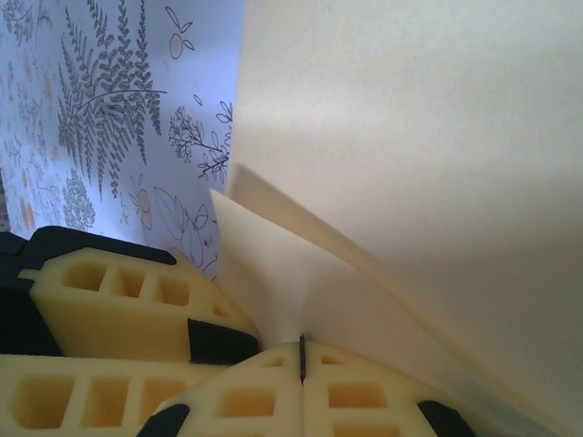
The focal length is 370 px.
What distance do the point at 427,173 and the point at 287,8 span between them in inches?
1.97

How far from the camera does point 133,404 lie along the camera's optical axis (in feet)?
0.255

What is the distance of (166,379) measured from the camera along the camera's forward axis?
85 millimetres

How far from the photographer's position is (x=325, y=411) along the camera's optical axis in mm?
61

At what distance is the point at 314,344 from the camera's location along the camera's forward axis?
86mm

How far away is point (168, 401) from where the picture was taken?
65 mm

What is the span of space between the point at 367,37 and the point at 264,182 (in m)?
0.044

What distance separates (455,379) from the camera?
6.5 cm

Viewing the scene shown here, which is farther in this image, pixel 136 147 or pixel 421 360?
pixel 136 147

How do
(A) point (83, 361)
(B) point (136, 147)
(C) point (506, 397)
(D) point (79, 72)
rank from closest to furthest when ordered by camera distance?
(C) point (506, 397)
(A) point (83, 361)
(B) point (136, 147)
(D) point (79, 72)

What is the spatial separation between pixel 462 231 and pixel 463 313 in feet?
0.048

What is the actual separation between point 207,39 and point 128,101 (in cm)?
6.5

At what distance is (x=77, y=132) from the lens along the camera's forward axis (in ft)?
0.709

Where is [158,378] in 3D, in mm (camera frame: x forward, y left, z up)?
(84, 30, -37)

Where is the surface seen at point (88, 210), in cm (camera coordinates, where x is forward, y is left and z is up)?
(22.4, 12.3, 0.5)

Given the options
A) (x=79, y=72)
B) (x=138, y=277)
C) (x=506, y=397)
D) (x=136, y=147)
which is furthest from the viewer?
(x=79, y=72)

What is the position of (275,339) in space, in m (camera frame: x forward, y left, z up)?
(0.104, 0.004, -0.034)

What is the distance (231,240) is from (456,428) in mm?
76

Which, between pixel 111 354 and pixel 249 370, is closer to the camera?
pixel 249 370

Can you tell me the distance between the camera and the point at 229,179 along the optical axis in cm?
10.9

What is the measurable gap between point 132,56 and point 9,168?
0.395 m

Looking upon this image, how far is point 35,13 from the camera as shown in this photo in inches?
9.50

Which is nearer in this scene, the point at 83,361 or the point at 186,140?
the point at 83,361
